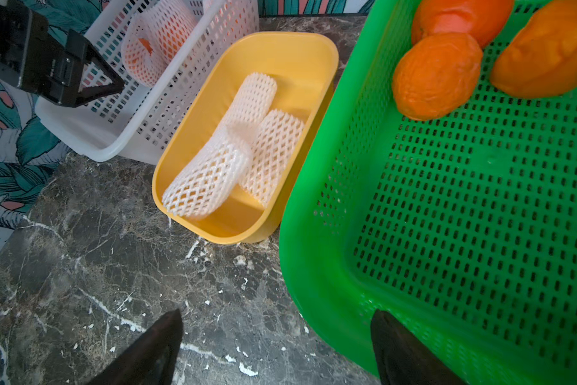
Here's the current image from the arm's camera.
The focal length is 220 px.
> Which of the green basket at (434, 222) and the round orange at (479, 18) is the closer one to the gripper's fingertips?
The green basket.
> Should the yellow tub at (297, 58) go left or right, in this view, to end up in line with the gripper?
Left.
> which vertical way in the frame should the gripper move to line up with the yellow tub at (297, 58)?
Up.
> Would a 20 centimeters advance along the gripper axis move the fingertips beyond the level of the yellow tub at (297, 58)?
No.
